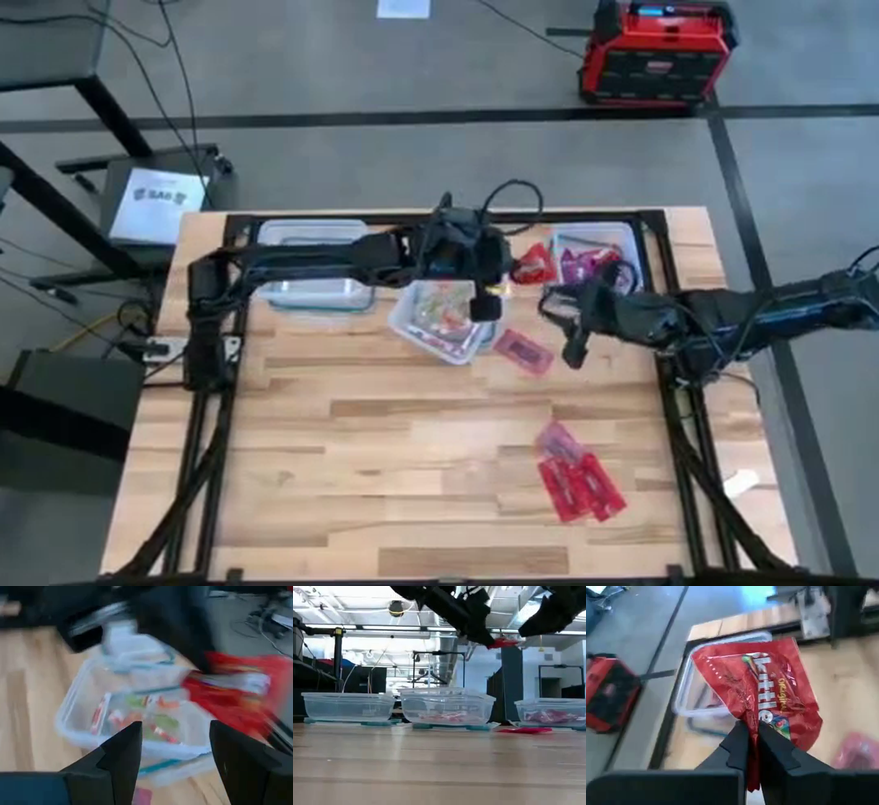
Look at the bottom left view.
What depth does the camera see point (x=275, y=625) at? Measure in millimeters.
Approximately 2496 mm
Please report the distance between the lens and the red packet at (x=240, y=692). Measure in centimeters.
Approximately 13.7 cm
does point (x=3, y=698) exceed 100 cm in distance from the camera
Nope
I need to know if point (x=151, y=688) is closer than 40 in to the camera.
Yep
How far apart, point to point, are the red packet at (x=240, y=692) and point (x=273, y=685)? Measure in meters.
Approximately 0.022 m
